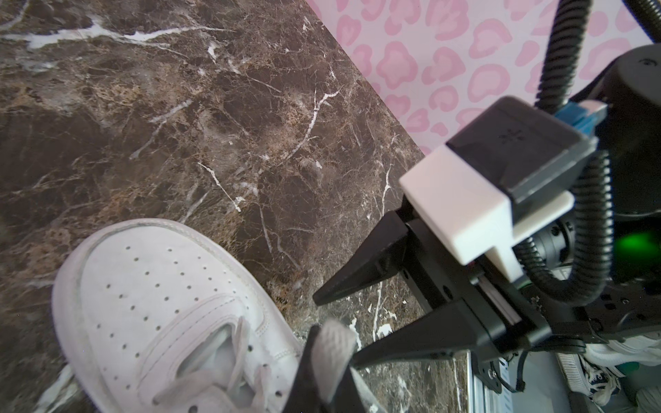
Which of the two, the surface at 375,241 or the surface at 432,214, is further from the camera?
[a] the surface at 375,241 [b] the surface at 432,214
a
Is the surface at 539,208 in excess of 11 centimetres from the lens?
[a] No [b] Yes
a
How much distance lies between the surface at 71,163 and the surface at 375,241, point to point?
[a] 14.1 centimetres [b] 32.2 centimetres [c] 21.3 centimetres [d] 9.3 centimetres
c
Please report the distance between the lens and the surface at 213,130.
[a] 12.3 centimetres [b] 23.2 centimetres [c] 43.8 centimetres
b
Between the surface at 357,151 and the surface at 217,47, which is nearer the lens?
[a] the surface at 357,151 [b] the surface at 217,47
b
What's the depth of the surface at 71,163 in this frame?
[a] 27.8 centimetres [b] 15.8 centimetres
b
